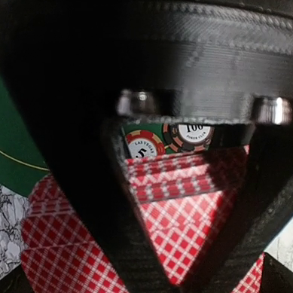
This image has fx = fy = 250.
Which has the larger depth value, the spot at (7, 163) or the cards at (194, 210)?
The spot at (7, 163)
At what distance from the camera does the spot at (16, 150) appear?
24.5 centimeters
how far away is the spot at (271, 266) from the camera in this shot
7.8 centimeters
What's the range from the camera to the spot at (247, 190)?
5.0 centimeters
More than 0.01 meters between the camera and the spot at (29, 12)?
Yes
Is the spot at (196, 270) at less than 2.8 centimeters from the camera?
No
